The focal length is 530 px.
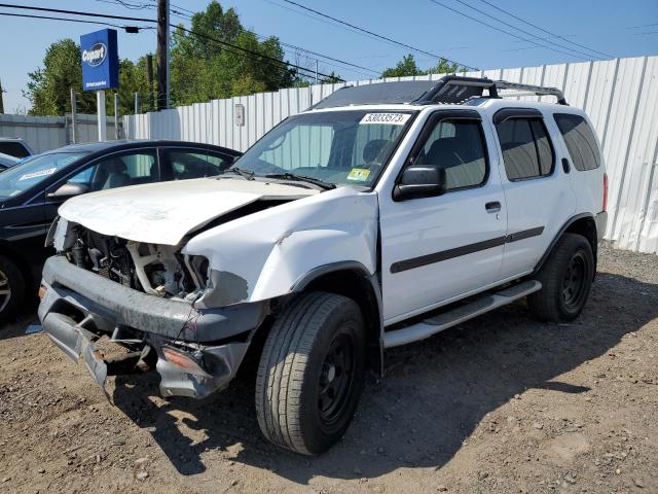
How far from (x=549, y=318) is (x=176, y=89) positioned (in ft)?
164

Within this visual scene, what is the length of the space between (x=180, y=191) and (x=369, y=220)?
1170mm

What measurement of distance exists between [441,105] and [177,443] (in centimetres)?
284

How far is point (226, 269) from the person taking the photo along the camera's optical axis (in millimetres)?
2494

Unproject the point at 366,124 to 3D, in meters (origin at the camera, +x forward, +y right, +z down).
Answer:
(3.78, 0.27, -0.87)

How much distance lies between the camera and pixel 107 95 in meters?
30.7

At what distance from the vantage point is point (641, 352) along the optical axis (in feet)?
15.0

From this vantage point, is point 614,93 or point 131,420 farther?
point 614,93

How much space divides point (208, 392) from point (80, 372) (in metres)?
1.84

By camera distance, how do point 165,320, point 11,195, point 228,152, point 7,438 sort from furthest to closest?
point 228,152 > point 11,195 > point 7,438 > point 165,320

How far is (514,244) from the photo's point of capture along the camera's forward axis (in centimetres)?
438

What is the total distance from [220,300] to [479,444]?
179 cm

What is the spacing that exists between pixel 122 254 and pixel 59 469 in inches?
46.2

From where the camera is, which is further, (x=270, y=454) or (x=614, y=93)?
(x=614, y=93)

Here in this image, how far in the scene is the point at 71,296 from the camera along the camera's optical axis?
322 centimetres

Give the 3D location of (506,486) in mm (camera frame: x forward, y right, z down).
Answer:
(2779, 923, 1245)

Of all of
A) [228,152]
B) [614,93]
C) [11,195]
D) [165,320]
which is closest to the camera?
[165,320]

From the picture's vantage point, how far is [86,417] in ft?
10.8

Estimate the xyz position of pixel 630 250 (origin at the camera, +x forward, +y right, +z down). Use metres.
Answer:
(7.77, 4.39, 0.05)

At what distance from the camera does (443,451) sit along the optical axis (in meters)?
3.08

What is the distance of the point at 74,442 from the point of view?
3.04 meters

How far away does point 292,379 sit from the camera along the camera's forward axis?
265 centimetres
